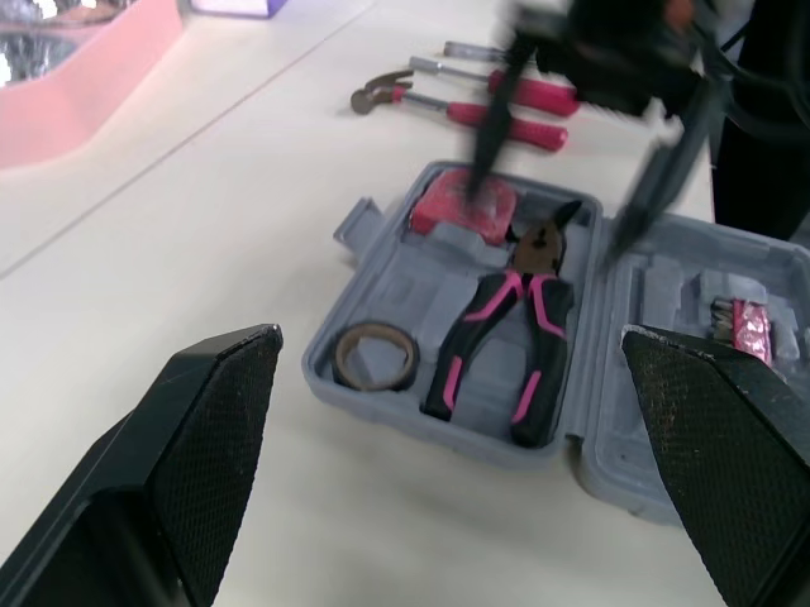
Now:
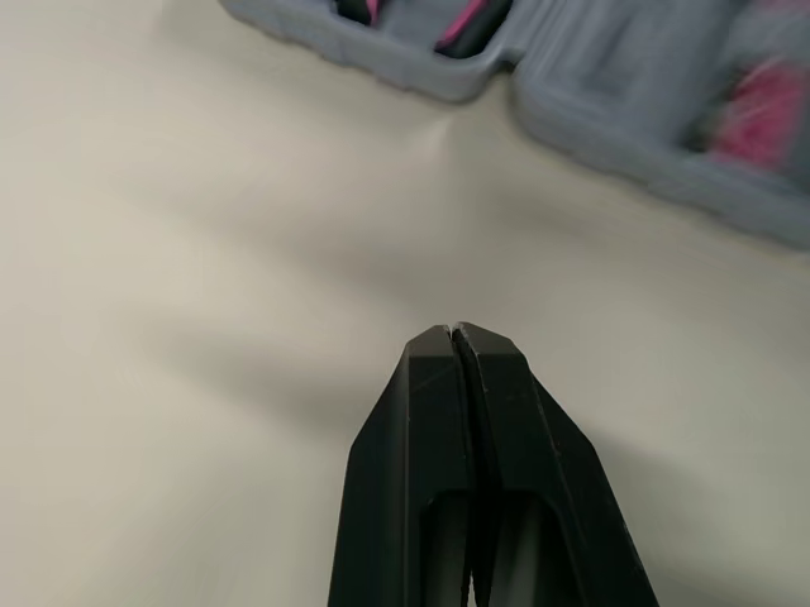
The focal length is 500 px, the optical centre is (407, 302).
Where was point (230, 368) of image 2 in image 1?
out of view
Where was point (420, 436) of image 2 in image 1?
on the gripper
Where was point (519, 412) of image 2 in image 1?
on the gripper
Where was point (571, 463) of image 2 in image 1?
on the gripper
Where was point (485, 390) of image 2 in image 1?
on the gripper
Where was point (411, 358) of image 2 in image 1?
on the gripper
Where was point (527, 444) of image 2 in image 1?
on the gripper
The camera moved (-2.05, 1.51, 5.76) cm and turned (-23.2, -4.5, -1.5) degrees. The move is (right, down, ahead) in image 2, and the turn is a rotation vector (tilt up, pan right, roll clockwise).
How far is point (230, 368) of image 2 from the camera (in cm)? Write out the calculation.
Match in image 1: out of view, so can't triangulate
Depth by eye ≈ 14.2 cm
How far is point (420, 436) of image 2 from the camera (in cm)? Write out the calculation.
Match in image 1: it moves with the camera, so can't triangulate
Depth by eye ≈ 6.1 cm
